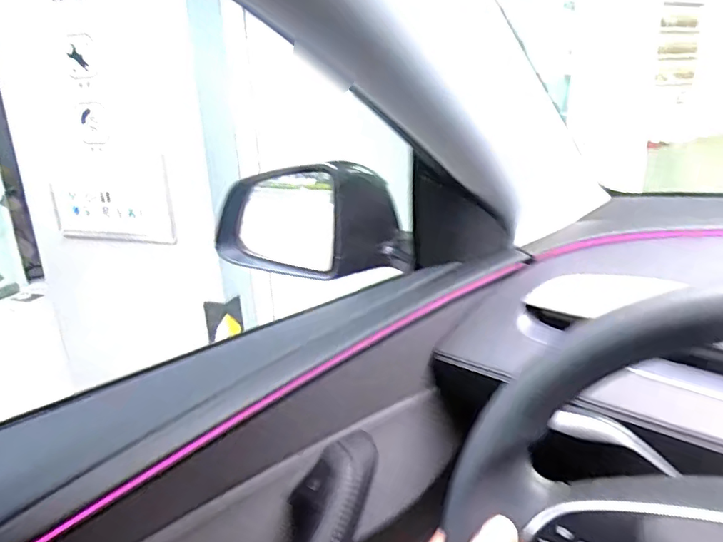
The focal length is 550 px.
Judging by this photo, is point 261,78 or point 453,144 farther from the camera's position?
point 261,78

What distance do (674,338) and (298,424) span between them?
314mm

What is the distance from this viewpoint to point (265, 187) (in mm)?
1158

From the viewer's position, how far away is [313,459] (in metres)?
0.51

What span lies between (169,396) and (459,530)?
8.56 inches

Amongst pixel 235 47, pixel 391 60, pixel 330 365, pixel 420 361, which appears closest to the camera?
pixel 391 60

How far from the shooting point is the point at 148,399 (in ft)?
1.29

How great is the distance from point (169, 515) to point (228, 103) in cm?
129.2

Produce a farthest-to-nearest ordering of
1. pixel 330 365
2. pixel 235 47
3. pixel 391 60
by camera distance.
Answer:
pixel 235 47
pixel 330 365
pixel 391 60

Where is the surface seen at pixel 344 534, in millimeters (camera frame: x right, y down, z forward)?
(-15, 230, 481)

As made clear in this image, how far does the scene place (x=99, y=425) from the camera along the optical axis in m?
0.37

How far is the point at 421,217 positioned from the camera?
606 millimetres

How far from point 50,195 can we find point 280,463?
142.7cm

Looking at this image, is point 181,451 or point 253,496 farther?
point 253,496

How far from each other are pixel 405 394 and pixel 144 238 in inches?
46.32

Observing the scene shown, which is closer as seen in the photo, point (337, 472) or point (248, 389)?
point (248, 389)

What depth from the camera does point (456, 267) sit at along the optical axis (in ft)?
2.02

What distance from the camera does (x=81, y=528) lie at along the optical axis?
0.34 meters

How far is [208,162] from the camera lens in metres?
1.52

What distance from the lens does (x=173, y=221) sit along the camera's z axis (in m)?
1.55

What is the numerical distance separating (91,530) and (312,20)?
0.34m

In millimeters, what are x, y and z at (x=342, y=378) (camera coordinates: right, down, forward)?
(-17, 97, 498)

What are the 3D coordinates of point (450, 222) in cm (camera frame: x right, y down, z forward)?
(9.8, -5.3, 60.7)
